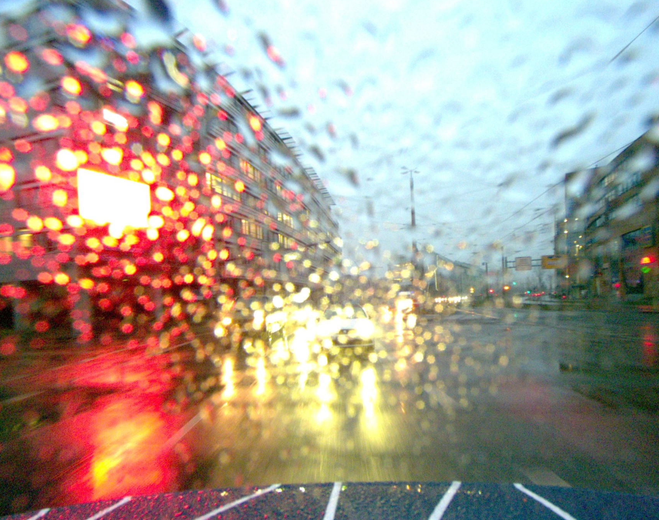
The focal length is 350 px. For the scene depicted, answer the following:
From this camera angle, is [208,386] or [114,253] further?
[114,253]

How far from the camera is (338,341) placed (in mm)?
9732

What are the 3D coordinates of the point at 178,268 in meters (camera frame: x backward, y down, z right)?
(-29.45, 0.80, -12.48)

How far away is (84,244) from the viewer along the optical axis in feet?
78.9

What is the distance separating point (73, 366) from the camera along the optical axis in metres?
10.4

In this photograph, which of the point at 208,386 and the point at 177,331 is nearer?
the point at 208,386

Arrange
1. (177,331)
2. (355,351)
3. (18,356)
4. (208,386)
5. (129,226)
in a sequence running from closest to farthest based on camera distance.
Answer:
(208,386), (355,351), (18,356), (177,331), (129,226)

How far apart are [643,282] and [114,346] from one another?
215 ft

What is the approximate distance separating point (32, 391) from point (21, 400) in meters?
0.75

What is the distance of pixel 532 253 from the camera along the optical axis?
55.2 meters

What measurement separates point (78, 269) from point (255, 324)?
18.1m

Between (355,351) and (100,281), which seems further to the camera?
(100,281)

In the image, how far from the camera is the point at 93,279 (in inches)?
1055

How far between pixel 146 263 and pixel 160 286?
110 inches

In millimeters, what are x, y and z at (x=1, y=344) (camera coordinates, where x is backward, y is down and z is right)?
(-19949, 4854, -18628)

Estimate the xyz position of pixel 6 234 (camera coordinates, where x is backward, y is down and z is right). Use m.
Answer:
(-27.62, -1.78, -24.33)

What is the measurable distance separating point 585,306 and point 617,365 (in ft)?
85.8

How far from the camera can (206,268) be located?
3203cm

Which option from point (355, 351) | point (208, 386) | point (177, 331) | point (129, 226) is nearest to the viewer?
point (208, 386)

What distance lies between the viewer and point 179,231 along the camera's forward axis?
31.5m

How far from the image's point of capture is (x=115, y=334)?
23462 millimetres

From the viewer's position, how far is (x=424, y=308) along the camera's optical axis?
3706 cm

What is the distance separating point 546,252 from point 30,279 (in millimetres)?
62471
